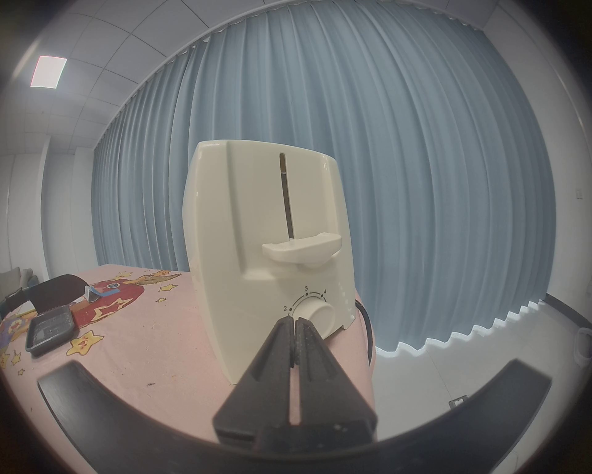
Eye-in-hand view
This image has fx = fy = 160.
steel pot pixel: not in view
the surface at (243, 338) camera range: 3in
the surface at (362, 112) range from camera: 26in
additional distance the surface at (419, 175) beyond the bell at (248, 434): can't see any bell
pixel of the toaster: (246, 215)
